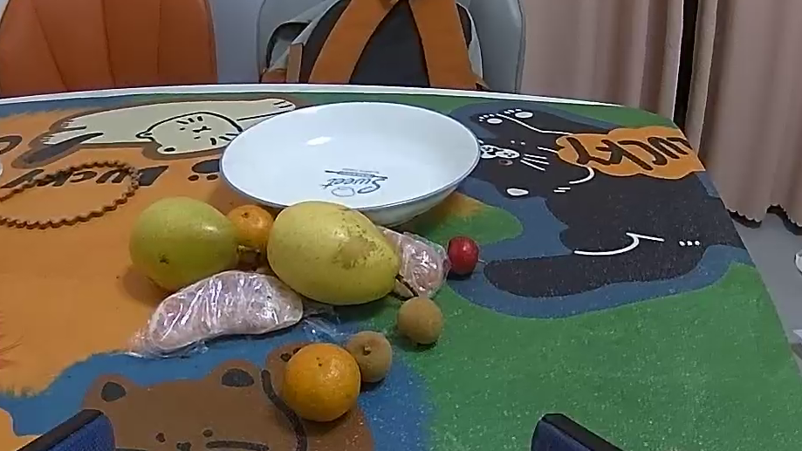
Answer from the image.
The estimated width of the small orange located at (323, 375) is 0.039 m.
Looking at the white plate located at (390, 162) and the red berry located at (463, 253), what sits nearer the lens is the red berry.
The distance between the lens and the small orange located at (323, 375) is 0.318 m.
